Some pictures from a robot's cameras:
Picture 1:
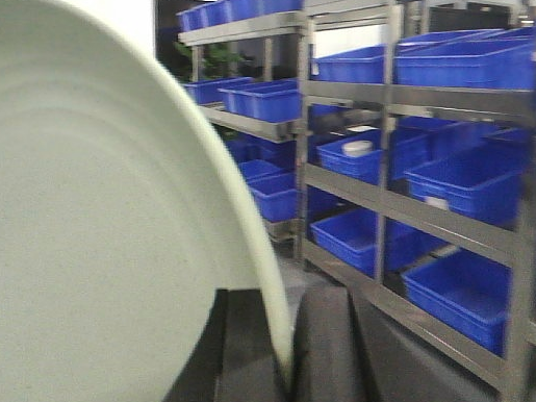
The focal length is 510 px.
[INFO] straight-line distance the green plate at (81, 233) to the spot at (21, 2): 0.07 meters.
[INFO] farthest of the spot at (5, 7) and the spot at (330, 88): The spot at (330, 88).
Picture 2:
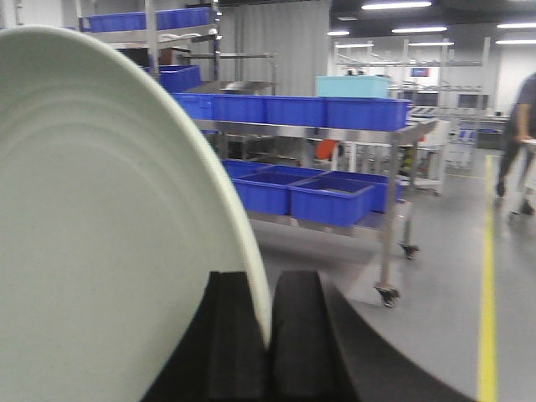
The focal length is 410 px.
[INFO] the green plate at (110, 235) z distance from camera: 0.16 meters.
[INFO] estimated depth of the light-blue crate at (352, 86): 1.86 meters.
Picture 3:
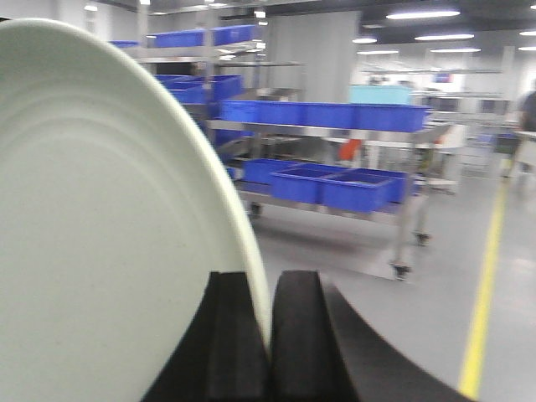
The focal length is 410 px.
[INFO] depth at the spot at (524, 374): 1.66 meters.
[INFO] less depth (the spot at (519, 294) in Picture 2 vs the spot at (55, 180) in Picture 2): The spot at (55, 180) in Picture 2.
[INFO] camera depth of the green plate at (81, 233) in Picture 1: 0.16 meters.
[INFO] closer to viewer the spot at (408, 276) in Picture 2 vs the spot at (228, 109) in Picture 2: The spot at (228, 109) in Picture 2.
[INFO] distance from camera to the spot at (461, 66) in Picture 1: 1.65 meters.
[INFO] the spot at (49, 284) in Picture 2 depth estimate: 0.17 meters.
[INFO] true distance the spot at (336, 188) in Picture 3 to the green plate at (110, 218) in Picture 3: 2.28 meters.
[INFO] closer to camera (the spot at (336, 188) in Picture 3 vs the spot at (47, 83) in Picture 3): The spot at (47, 83) in Picture 3.
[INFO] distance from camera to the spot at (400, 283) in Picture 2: 2.33 meters.
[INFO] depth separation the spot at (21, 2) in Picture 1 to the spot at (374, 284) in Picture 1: 2.11 meters.
